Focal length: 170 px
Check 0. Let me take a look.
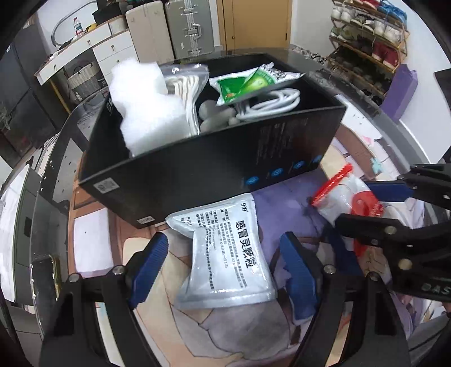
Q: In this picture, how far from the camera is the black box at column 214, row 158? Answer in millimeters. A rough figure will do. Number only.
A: 93
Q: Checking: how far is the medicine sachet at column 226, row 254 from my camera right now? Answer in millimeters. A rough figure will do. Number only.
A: 113
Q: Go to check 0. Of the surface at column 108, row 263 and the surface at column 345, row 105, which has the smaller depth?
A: surface at column 345, row 105
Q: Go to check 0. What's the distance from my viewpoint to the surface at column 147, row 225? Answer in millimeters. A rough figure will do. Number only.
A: 132
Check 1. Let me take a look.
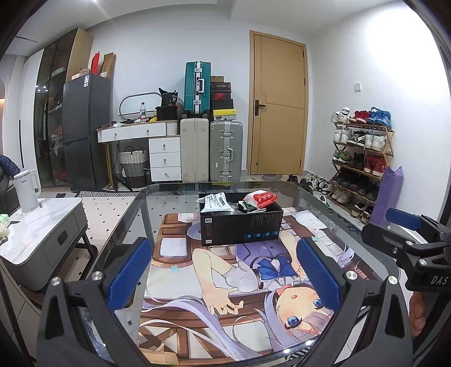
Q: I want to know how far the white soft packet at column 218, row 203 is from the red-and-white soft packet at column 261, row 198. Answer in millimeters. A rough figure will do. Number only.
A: 90
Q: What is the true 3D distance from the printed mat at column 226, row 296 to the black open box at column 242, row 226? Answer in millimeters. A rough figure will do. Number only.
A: 152
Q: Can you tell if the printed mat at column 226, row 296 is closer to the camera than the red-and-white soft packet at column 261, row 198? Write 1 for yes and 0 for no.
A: 1
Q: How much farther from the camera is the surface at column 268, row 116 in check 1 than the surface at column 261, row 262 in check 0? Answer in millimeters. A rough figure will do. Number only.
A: 2096
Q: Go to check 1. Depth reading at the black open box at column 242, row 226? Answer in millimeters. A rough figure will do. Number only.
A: 347
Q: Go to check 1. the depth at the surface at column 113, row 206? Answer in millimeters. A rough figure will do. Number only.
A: 1402
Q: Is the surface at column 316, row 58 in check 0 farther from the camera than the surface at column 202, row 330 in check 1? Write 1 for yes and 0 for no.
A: 1
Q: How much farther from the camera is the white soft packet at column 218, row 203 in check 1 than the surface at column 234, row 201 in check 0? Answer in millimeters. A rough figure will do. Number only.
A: 236
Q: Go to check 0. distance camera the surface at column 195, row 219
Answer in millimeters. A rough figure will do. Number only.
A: 123
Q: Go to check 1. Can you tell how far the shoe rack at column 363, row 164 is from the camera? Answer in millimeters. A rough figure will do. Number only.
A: 1198
